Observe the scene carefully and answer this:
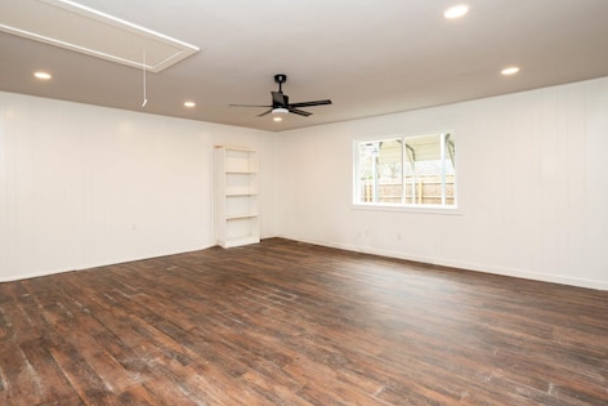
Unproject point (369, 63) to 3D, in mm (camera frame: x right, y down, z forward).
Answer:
(646, -1450, 3519)

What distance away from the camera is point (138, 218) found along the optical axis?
18.1 ft

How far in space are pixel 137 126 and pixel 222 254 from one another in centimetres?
275

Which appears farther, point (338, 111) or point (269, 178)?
point (269, 178)

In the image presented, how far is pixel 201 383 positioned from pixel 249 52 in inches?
107

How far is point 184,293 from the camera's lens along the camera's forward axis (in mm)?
3969

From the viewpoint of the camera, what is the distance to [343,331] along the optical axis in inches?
122

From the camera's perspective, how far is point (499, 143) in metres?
5.25

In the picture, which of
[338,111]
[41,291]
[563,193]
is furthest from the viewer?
[338,111]

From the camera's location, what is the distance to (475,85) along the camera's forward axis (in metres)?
4.58

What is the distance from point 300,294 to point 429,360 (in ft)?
5.51

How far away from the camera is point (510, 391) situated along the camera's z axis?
2.38 m

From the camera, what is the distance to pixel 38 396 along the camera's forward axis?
77.1 inches

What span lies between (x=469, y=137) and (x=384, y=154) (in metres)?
1.47

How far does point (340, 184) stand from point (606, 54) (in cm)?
415

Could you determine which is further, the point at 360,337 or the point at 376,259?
the point at 376,259

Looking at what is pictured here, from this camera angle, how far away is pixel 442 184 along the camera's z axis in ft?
19.3

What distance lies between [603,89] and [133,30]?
538 centimetres

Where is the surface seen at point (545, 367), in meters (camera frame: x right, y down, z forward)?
(1.68, 1.16, 2.69)

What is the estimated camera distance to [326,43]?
2.92 m

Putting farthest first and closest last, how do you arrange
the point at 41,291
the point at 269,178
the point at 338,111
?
the point at 269,178, the point at 338,111, the point at 41,291

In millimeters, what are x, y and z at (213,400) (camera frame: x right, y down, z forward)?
(-578, 1218, 2067)

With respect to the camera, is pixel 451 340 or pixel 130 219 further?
pixel 130 219
